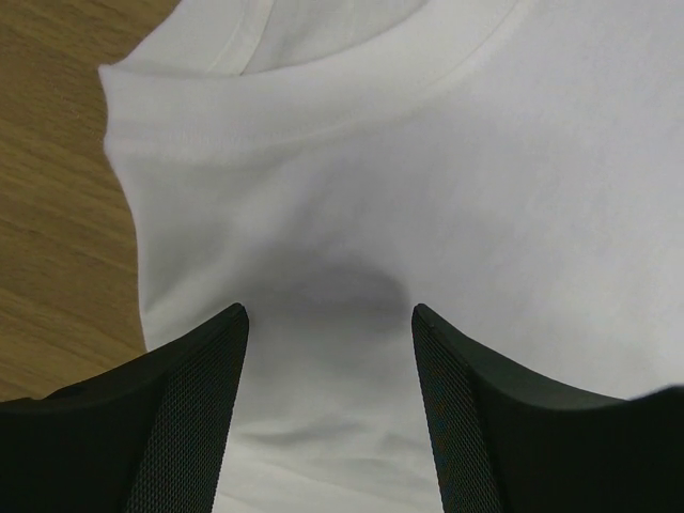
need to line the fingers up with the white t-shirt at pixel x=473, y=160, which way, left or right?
Right
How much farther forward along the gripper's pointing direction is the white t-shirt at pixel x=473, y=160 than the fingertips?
Approximately 3.5 cm
